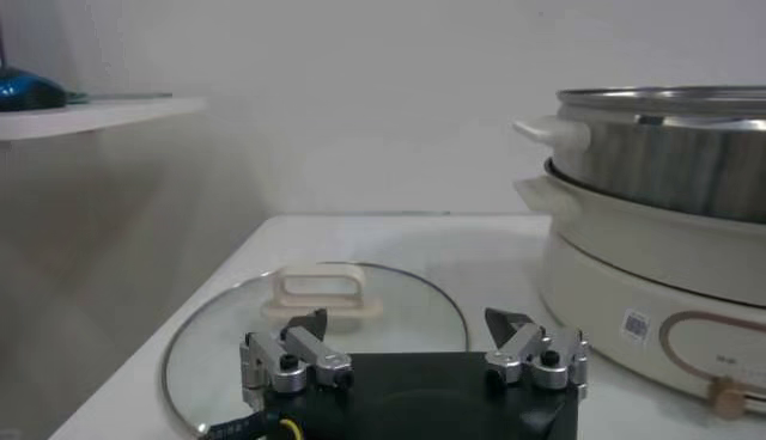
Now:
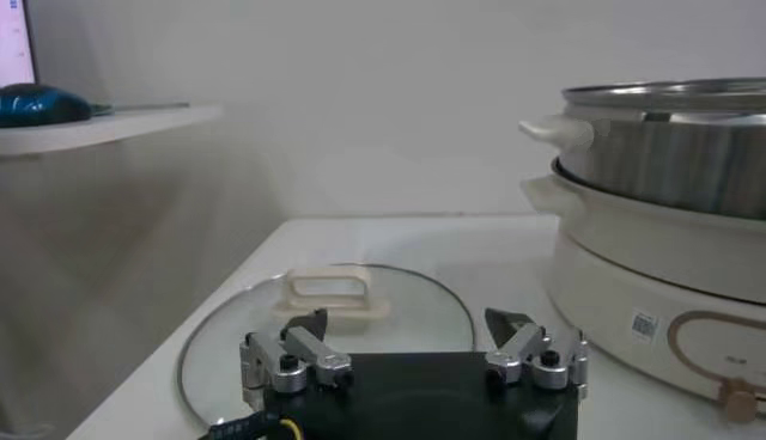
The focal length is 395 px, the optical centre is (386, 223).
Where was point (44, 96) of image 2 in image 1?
[16, 80]
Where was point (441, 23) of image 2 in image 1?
[432, 21]
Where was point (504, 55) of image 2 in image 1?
[494, 55]
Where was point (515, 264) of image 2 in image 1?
[504, 264]
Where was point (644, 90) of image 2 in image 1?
[633, 93]
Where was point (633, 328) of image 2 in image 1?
[625, 328]
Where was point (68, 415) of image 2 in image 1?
[35, 418]
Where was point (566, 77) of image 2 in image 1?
[555, 79]
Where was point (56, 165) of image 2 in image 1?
[26, 155]
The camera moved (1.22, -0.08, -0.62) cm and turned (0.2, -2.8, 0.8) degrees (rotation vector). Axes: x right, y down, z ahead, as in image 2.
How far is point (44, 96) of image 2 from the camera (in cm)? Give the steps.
Match in image 1: (16, 80)
Lens distortion: small
Without the rotation = (16, 80) rotated by (-0.2, 2.8, -0.8) degrees = (49, 92)
Disparity in x = 49 - 44 = 5 px, too small to triangulate
Depth by eye ≈ 37.3 cm
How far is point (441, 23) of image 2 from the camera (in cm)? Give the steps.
Match in image 1: (432, 21)
Lens distortion: small
Without the rotation = (432, 21) rotated by (-0.2, 2.8, -0.8) degrees = (449, 21)
Disparity in x = 449 - 441 = 8 px, too small to triangulate
Depth by eye ≈ 60.4 cm
